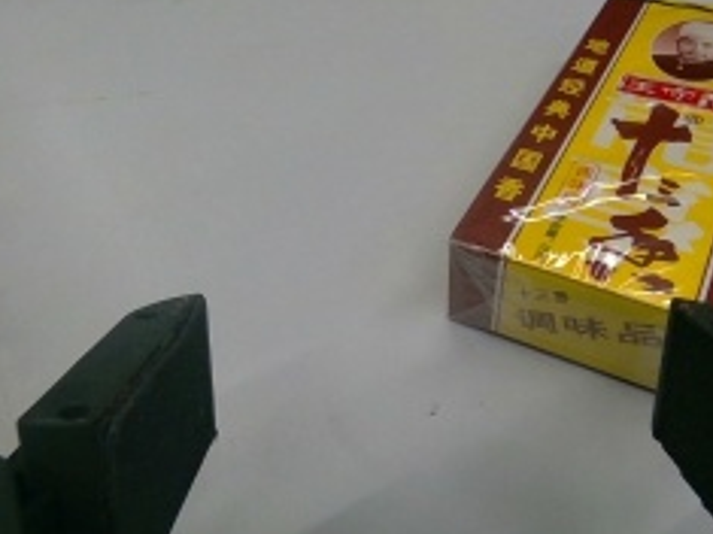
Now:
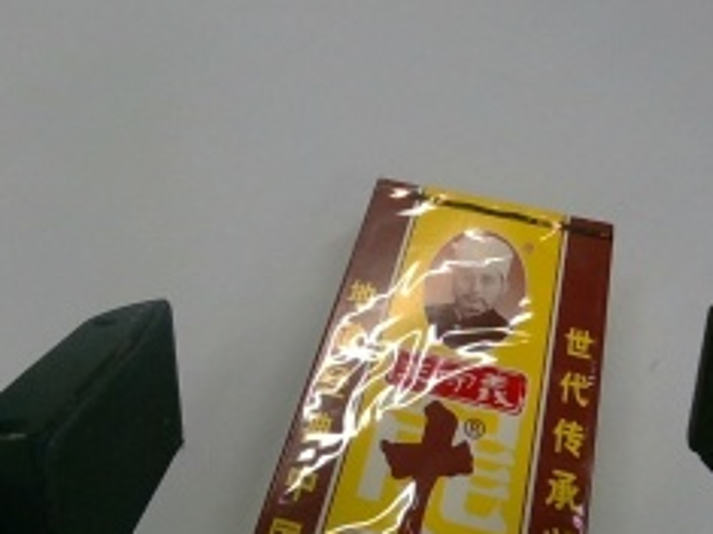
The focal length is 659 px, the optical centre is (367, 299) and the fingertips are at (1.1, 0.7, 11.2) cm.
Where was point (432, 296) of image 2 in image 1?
[659, 50]
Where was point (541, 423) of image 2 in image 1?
out of view
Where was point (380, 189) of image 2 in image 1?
out of view
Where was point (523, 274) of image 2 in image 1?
out of view
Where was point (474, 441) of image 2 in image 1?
[693, 126]
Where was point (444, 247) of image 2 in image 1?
[670, 27]
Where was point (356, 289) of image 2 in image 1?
[593, 43]
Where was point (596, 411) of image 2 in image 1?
out of view
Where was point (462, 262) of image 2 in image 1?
[686, 35]
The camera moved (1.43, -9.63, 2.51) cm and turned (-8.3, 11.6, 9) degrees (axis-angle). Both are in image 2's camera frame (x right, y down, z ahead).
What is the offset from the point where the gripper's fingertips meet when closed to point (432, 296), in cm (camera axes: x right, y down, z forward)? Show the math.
In image 1: (659, 50)
Lens distortion: small
With the camera's turn undone = (659, 50) rotated by (8.3, -11.6, -9) degrees = (476, -80)
Shift in y = -80 - 296 = -376 px
Pixels from centre = -80 - 299 = -379 px
Depth = (focal length * move down - pixels from centre * move ahead) / shift = (659 * (-9.63) - (-379) * 2.51) / (-376) = (-6346.17 - (-951.29)) / (-376) = -5394.88 / (-376) = 14.3 cm
Right of the camera = (x - centre x) * depth / focal length = (432 - 367) * 14.3 / 659 = 1.4 cm
Down from the camera = (y - centre y) * depth / focal length = (296 - 299) * 14.3 / 659 = -0.1 cm
Offset = (right, down, depth) - fingertips = (1.4, -0.1, 14.3) - (1.1, 0.7, 11.2) = (0.3, -0.8, 3.1) cm
Between the fingers? no
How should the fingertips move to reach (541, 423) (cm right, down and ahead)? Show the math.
In image 1: out of view, so can't triangulate
Depth by eye ~ 12.7 cm
Right of the camera = (x - centre x) * depth / focal length = (541 - 367) * 12.7 / 659 = 3.4 cm
Down from the camera = (y - centre y) * depth / focal length = (423 - 299) * 12.7 / 659 = 2.4 cm
Offset = (right, down, depth) - fingertips = (3.4, 2.4, 12.7) - (1.1, 0.7, 11.2) = (2.3, 1.7, 1.5) cm
Between the fingers? no
